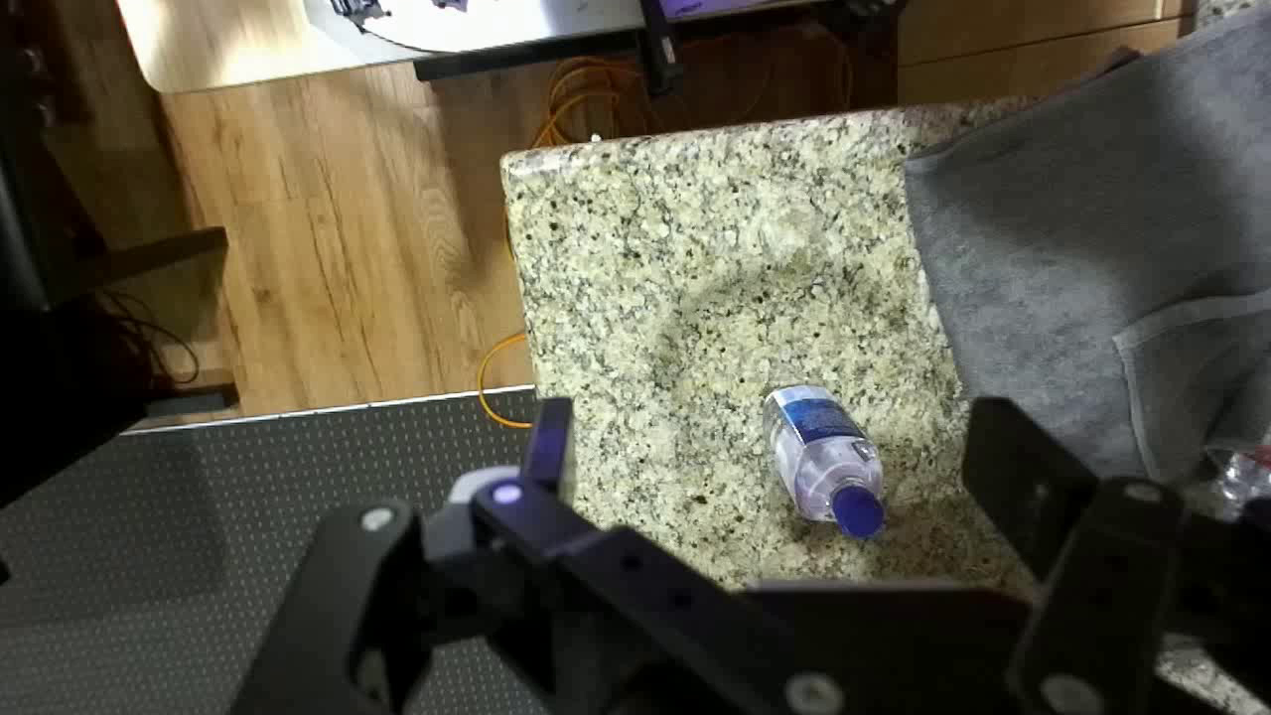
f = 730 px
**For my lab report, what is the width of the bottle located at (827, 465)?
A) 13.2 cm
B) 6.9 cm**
B) 6.9 cm

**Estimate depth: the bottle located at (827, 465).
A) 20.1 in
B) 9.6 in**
A) 20.1 in

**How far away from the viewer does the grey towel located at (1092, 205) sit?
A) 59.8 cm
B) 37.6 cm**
A) 59.8 cm

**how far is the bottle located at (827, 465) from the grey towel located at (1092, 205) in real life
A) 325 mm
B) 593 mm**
A) 325 mm

